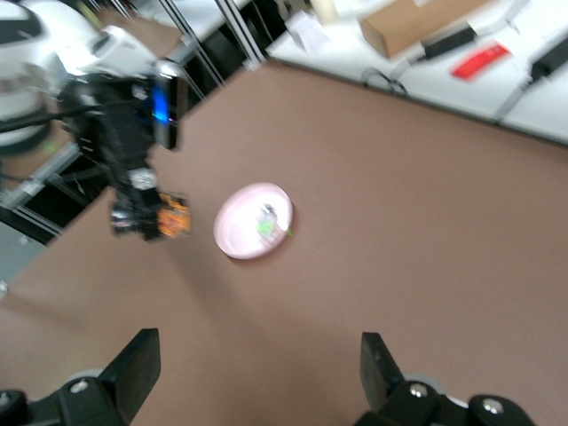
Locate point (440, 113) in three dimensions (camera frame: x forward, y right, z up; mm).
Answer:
(731, 331, 217)

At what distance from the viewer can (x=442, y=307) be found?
0.512m

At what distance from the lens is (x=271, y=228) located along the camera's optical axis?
28.79 inches

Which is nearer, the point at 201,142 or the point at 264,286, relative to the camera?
the point at 264,286

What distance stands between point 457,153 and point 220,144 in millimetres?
662

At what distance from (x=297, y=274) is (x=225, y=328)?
0.173m

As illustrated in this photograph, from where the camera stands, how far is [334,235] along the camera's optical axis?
67.2 cm

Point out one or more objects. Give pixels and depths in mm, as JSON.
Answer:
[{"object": "switch", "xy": [169, 216], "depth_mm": 368}]

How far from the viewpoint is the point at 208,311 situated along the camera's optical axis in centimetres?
70.2

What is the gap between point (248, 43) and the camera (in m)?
1.160

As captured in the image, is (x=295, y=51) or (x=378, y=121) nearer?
(x=378, y=121)

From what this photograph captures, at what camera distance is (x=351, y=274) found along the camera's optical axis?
0.608 m

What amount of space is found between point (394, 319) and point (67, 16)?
58.9 cm

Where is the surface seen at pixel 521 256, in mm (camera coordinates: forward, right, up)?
(505, 349, -62)

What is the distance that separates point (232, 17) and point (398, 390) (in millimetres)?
1212

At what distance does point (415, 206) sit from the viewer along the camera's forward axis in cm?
63.0

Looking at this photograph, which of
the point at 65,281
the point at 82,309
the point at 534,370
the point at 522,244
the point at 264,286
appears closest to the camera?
the point at 534,370

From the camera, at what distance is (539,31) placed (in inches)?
29.07
